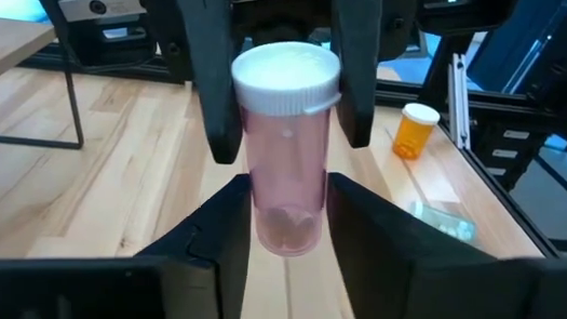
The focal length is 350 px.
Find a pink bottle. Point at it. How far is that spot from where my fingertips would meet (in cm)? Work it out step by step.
Where the fingertips would meet: at (288, 189), depth ≈ 11.0 cm
Pink bottle: at (285, 71), depth ≈ 8.2 cm
Ahead = object depth − fingertip depth = 8.2 − 11.0 = -2.8 cm
Right of the fingertips ≈ -0.3 cm
Down from the fingertips ≈ -3.2 cm
Distance = √(ahead² + right² + down²) = √((-2.8)² + (-0.3)² + (-3.2)²) = 4.3 cm
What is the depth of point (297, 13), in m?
0.139
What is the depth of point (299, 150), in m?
0.086
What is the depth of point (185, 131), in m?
0.471
